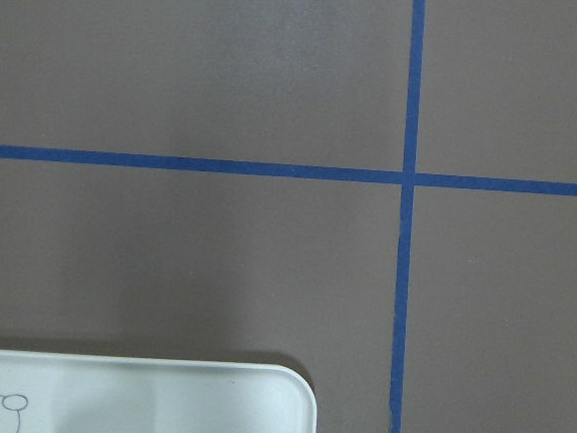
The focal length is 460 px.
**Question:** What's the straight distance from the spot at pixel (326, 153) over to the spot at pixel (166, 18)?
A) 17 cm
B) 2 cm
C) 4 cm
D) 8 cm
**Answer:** A) 17 cm

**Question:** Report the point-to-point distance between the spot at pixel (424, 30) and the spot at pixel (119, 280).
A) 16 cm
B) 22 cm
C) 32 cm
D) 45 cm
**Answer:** C) 32 cm

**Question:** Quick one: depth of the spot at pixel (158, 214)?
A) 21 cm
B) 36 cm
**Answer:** B) 36 cm

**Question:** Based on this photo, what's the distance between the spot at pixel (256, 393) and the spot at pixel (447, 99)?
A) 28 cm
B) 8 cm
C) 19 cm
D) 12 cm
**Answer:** A) 28 cm

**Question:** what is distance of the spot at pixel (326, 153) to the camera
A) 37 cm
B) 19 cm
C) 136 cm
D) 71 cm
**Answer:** A) 37 cm

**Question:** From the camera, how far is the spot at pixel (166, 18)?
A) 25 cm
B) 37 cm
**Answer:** B) 37 cm

